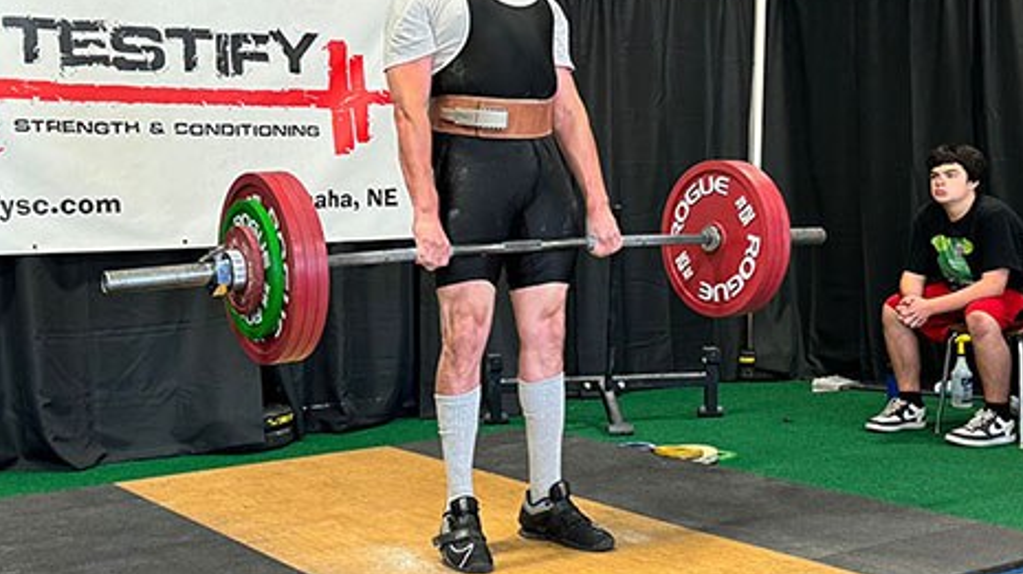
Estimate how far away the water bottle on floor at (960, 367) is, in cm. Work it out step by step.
Edges: (960, 334), (960, 408)
True size ≈ 27.2 cm
Size in the image = 408 - 334 = 74 px
Focal length ≈ 1300 px
Depth = focal length × true size / size in the image = 1300 × 27.2 / 74 = 477.8 cm
